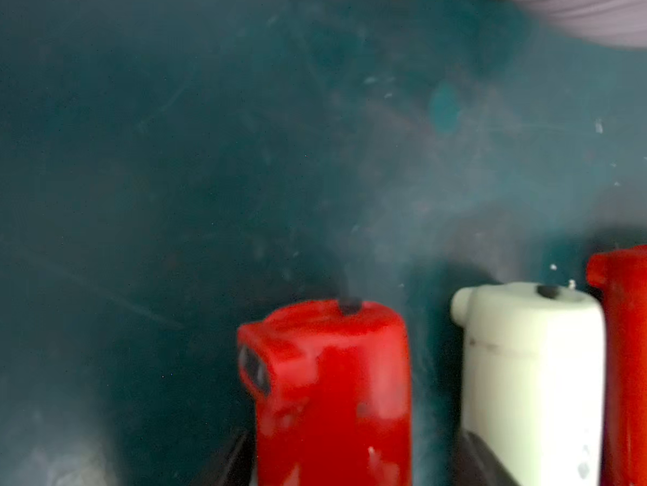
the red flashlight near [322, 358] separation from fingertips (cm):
4.0
